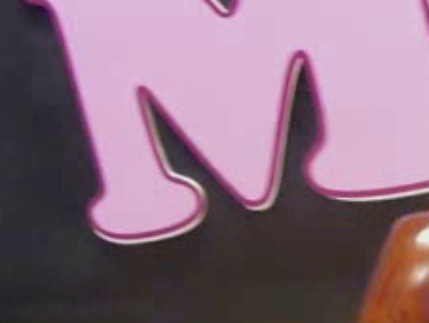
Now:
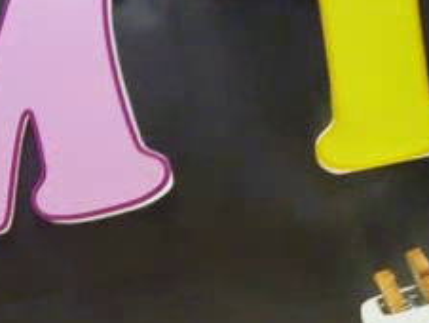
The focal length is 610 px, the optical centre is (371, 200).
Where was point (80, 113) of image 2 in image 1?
[375, 57]
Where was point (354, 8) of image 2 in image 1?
out of view
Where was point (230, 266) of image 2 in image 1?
out of view
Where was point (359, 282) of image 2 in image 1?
out of view
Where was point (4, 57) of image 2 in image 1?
out of view
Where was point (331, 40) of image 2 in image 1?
out of view
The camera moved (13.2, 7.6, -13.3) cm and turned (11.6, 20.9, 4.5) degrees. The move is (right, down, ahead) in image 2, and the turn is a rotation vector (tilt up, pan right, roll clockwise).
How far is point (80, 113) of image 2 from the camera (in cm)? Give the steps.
Match in image 1: (375, 57)
Lens distortion: too large to triangulate
Estimated depth ~ 56.3 cm
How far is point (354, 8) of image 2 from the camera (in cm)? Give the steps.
Match in image 1: out of view, so can't triangulate
Estimated depth ~ 60.8 cm
